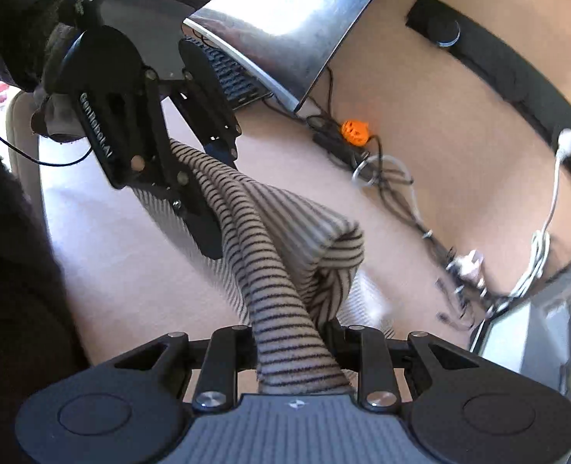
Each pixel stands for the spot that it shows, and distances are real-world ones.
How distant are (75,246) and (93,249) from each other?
2.2cm

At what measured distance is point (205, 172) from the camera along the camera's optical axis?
0.14 metres

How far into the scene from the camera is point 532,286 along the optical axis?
13.67 inches

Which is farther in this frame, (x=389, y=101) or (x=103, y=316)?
(x=389, y=101)

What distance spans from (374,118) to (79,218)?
521mm

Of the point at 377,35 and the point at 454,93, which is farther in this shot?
the point at 377,35

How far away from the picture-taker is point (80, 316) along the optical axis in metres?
0.21

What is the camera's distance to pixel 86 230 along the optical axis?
0.26 metres

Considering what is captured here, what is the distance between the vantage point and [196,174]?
0.14m

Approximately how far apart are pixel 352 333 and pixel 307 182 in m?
0.38

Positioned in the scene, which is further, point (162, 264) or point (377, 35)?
point (377, 35)

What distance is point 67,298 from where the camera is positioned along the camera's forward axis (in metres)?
0.21

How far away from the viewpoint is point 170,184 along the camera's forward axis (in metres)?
0.12

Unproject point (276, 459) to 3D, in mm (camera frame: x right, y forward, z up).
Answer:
(-2, 38, -39)

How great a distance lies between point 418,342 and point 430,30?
50.5cm

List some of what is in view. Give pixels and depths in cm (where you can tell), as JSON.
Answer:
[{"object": "striped garment", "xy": [278, 279]}, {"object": "laptop keyboard", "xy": [232, 74], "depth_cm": 50.5}, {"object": "dark sleeve", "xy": [16, 294]}]

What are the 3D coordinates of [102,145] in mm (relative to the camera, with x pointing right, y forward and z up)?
(-74, 97, 36)

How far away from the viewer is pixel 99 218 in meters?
0.28
